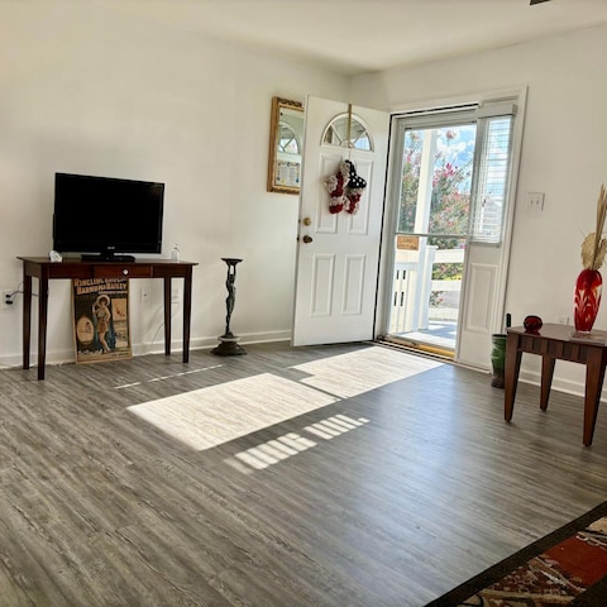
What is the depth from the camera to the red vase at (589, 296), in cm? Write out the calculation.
Opposite edges: (590, 268), (584, 332)
True span across the view: about 36.6 cm
Span in pixels = sqrt((590 - 584)^2 + (332 - 268)^2) = 64 px
Focal length: about 620 px
Depth = focal length * true span / span in pixels = 620 * 36.6 / 64 = 354.6 cm
